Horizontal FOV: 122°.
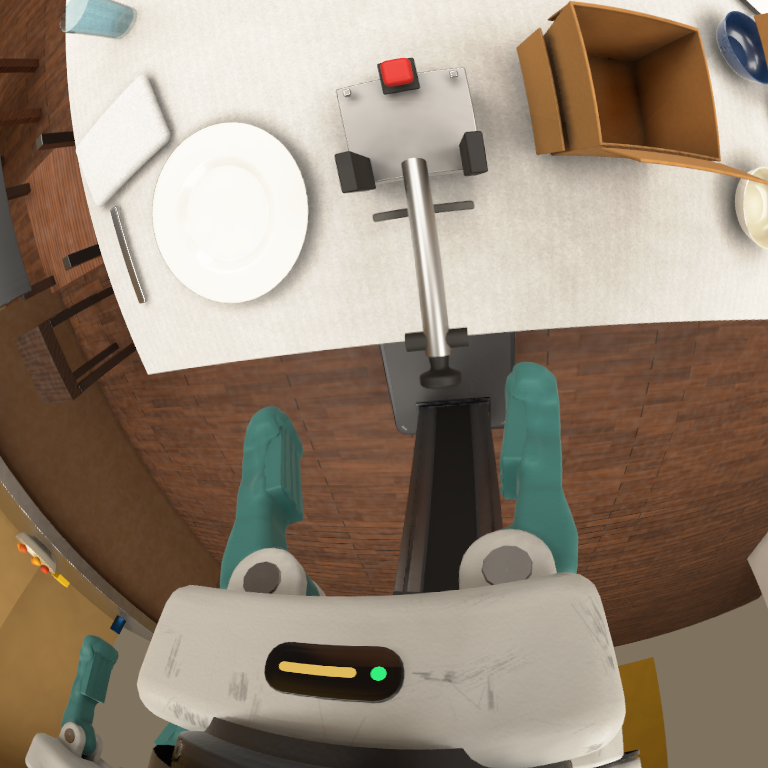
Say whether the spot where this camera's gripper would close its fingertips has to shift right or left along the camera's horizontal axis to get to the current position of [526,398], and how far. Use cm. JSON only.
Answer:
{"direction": "right", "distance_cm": 3.6}

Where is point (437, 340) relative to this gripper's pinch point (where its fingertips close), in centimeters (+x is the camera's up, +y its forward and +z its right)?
(4.4, 16.4, 3.9)

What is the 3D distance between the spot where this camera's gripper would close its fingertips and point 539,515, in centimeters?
6.5

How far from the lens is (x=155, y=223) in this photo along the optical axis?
43.1 cm

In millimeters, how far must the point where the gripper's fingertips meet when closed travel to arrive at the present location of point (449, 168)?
291

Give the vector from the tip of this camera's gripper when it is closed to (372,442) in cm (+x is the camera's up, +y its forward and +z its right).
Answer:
(-25.3, 147.6, -5.6)

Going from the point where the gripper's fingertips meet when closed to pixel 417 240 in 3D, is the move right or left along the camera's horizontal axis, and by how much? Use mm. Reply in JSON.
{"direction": "right", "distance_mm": 23}

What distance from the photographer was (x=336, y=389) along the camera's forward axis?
1.478 meters

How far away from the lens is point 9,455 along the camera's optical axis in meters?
1.078

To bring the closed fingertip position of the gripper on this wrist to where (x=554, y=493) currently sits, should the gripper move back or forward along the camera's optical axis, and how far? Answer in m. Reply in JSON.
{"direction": "back", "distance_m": 0.053}

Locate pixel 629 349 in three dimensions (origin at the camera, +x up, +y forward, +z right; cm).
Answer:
(13.5, 117.9, 95.8)

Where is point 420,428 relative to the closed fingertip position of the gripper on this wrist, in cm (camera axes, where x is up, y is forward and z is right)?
(-12.2, 92.8, 10.3)

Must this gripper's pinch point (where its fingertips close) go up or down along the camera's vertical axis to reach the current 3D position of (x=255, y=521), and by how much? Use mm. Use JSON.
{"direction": "down", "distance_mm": 26}

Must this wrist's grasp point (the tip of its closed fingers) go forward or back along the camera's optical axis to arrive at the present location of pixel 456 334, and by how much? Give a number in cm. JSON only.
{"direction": "forward", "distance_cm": 16.4}

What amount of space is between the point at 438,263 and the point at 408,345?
0.072 metres

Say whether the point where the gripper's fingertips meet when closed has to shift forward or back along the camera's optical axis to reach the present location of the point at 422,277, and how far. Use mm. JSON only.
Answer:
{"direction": "forward", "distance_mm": 158}

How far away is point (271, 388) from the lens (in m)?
1.528

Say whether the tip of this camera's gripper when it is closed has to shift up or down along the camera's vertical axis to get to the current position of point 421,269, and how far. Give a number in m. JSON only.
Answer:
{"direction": "up", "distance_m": 0.101}

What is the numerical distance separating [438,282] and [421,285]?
1.4cm

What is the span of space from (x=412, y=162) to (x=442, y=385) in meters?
0.189
